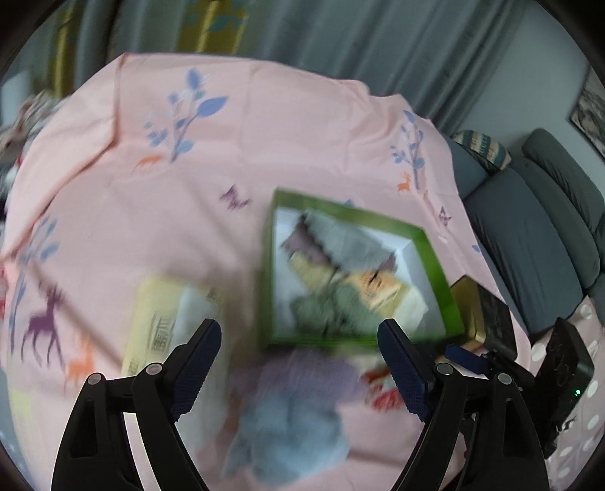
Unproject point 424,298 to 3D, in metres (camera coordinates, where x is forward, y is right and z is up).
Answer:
(0.342, 0.204, -0.066)

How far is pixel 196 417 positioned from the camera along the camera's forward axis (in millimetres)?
128

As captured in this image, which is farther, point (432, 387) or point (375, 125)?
point (375, 125)

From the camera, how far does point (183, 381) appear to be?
0.07 metres

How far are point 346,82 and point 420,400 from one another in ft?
2.12

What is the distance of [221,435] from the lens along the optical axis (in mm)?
164

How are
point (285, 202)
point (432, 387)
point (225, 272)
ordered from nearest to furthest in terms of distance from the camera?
point (432, 387), point (225, 272), point (285, 202)

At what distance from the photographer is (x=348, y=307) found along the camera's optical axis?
0.768ft

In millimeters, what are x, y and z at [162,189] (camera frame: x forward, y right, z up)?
(305, -214, 108)

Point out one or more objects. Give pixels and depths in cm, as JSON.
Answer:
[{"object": "lilac-blue cloth", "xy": [290, 411], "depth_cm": 14.4}, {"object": "grey towel", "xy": [352, 242], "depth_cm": 27.3}, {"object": "green box", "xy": [432, 258], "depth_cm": 33.8}]

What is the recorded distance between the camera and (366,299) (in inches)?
9.54

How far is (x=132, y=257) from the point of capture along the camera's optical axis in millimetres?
235

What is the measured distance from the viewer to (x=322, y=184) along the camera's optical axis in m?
0.46

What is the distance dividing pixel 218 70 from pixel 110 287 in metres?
0.43

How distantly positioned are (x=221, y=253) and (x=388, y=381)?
0.26 m

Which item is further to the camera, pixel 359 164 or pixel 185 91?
pixel 359 164

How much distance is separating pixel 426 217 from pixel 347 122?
0.31m

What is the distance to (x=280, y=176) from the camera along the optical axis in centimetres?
42.9
